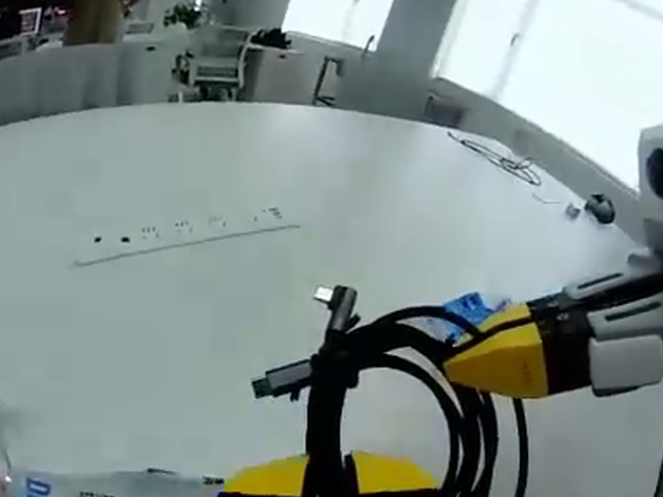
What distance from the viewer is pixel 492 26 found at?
6.878 feet

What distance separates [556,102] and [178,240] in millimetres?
2414

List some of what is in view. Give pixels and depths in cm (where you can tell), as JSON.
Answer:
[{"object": "coiled black cable", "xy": [434, 402]}, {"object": "power strip", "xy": [183, 230], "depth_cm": 39.4}]

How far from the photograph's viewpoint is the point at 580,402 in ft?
1.086

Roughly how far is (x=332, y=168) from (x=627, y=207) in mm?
1969

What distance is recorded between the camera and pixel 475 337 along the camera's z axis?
152mm

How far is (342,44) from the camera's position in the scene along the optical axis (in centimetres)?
322.9

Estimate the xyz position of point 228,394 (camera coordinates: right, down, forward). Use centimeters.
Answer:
(-7.7, 10.6, 24.6)

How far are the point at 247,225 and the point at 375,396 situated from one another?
25.7cm

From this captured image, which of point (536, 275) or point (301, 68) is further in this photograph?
point (301, 68)

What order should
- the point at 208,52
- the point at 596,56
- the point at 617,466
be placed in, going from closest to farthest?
the point at 617,466
the point at 596,56
the point at 208,52

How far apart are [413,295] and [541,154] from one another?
214.3 centimetres

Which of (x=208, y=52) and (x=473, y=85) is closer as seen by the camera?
(x=473, y=85)

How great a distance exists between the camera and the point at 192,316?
0.976ft

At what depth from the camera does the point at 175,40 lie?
244.9cm

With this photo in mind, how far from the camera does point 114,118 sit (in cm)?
66.0

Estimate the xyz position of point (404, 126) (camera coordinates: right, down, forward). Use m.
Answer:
(0.251, -0.427, 1.200)

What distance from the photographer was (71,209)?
37.2 centimetres
